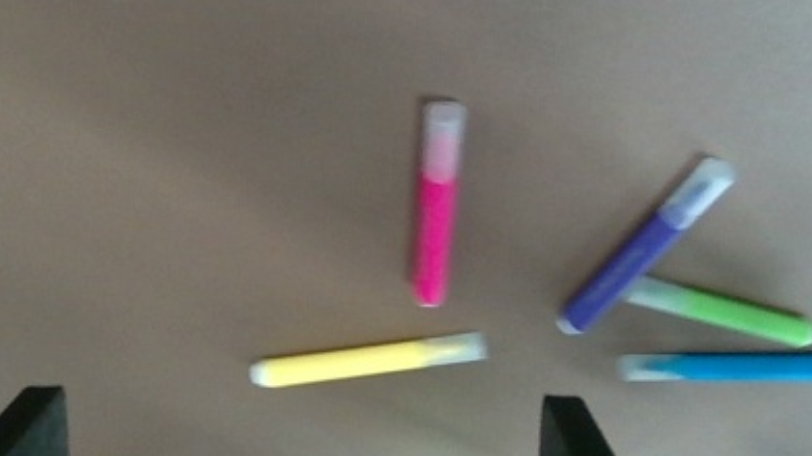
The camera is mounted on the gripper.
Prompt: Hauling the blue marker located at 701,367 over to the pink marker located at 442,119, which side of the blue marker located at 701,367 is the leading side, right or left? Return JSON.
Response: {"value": "left"}

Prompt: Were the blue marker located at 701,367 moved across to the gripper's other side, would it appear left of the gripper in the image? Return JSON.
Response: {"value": "yes"}

